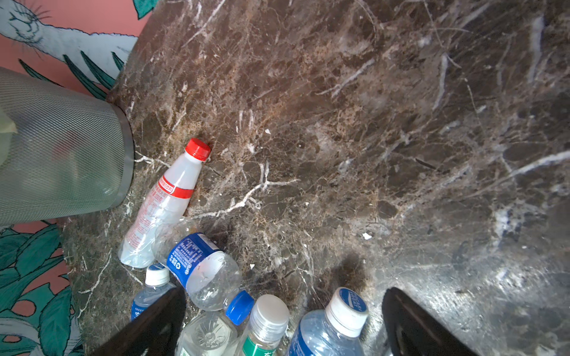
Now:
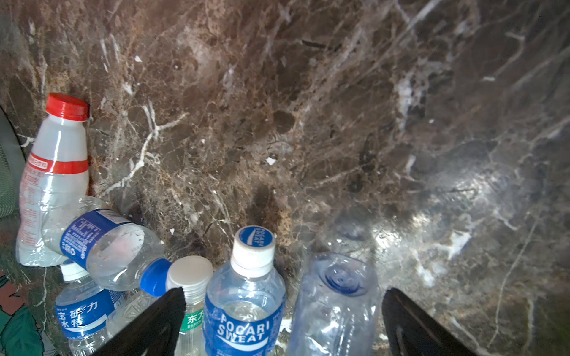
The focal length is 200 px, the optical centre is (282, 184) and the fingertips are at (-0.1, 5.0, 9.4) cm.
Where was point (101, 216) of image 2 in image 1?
[201, 240]
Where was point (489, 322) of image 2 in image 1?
out of view
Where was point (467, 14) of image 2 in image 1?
[562, 180]
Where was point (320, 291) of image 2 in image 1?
out of view
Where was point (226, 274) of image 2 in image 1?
[320, 325]
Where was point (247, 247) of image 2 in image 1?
[350, 309]
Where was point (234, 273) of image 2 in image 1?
[329, 327]
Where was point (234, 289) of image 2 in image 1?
[325, 340]
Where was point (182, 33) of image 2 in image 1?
[312, 126]
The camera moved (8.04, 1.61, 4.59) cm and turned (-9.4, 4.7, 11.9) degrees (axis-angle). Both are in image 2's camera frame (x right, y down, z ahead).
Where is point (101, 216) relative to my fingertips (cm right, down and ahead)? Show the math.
In image 1: (201, 240)
Lens distortion: small
Corrected for the turn = (201, 240) rotated by (9.4, -4.7, -11.9) degrees = (195, 224)
Parallax in x = 195 - 101 = 94 px
Pixels from centre = 195 - 282 = -87 px
Depth = (focal length * move right - pixels from centre * move ahead) / parallax = (200 * 8.04 - (-87) * 4.59) / 94 = (1608 - (-399.33)) / 94 = 2007.33 / 94 = 21.4 cm
Right of the camera: about -19.4 cm
Down from the camera: about 3.2 cm
Offset = (right, down, depth) - fingertips = (-19.4, 3.2, 21.4) - (-0.1, 5.0, 9.4) = (-19.3, -1.8, 12.0) cm
Between the fingers? no
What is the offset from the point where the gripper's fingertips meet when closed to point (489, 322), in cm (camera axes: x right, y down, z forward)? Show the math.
In image 1: out of view, so can't triangulate
Depth by eye: about 12.9 cm
Right of the camera: about 13.5 cm
Down from the camera: about 8.4 cm
Offset = (right, down, depth) - fingertips = (13.5, 8.4, 12.9) - (-0.1, 5.0, 9.4) = (13.6, 3.4, 3.5) cm
Between the fingers? no
